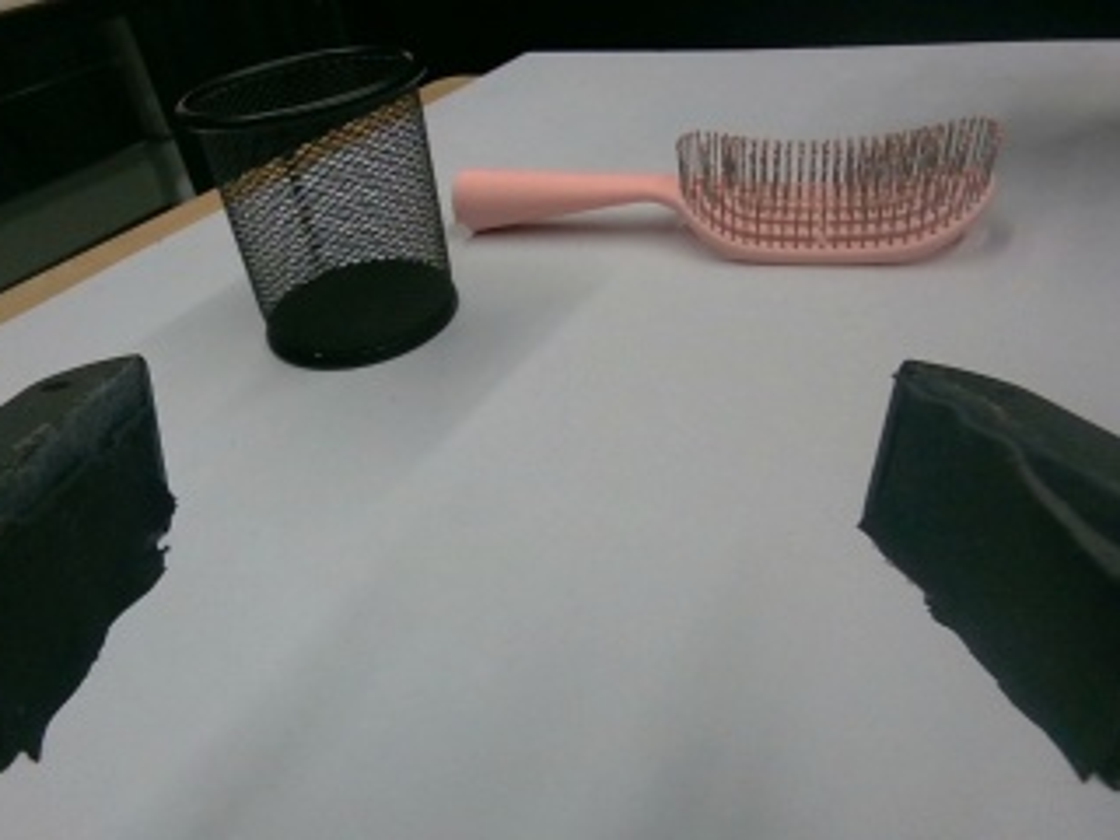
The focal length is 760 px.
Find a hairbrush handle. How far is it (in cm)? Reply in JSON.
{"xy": [498, 197], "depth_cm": 36.2}
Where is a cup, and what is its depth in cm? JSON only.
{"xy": [302, 124], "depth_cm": 24.3}
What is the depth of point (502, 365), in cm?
28.1
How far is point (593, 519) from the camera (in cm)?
21.2
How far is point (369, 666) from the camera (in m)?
0.18
